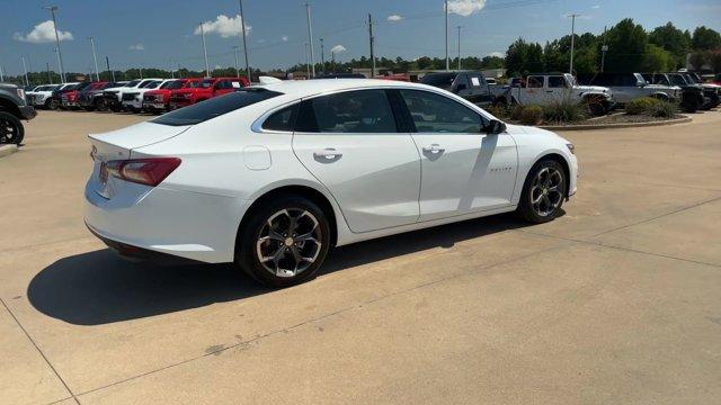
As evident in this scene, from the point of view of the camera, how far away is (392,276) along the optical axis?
473 cm

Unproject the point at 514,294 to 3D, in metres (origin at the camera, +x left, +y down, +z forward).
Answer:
(-1.15, 0.68, 4.27)

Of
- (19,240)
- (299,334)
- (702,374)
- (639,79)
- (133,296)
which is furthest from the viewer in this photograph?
(639,79)

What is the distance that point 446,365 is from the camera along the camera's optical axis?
3.30 meters

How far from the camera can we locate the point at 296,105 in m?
4.55

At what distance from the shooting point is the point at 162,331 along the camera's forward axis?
150 inches

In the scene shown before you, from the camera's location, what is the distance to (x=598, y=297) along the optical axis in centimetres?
418

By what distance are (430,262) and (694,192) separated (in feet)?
15.2

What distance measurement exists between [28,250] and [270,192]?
9.62ft

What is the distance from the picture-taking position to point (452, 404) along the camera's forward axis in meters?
2.93

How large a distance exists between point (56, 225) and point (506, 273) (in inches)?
196

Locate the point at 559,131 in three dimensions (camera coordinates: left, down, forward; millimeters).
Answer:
(-5774, -2078, 16641)

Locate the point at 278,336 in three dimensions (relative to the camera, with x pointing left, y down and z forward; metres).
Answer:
(0.53, 0.87, 3.69)

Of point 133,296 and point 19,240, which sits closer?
point 133,296

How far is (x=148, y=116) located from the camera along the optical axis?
28375 millimetres

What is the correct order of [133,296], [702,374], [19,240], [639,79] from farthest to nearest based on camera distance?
[639,79] > [19,240] > [133,296] > [702,374]

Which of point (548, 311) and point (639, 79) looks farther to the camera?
point (639, 79)

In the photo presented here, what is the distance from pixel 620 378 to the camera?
3.12m

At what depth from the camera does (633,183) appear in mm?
8320

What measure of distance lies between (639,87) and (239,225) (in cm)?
2350

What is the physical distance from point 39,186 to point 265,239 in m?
6.39

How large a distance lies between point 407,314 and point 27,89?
56840 millimetres

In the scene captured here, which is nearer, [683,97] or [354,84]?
[354,84]
